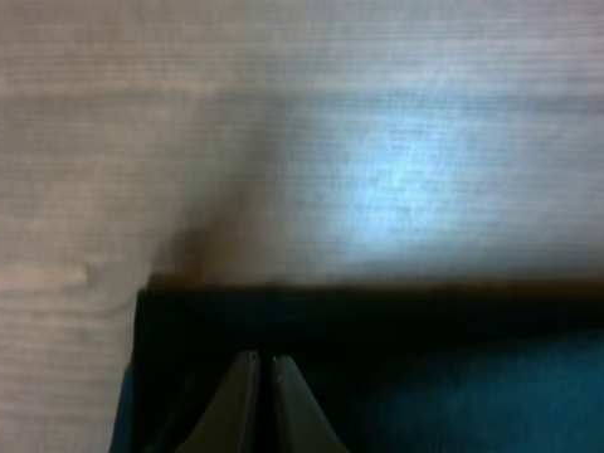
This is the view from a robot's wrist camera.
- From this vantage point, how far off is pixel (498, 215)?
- 20.0 centimeters
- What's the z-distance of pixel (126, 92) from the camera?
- 19.4 centimeters
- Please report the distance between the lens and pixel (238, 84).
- 19.4 centimeters
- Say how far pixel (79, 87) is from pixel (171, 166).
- 6.1 centimeters
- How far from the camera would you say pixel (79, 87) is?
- 19.4 centimeters
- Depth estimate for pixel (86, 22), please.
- 19.1 centimeters
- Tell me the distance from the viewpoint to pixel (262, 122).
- 19.6 centimeters
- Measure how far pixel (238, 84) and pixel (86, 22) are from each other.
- 8.2 centimeters
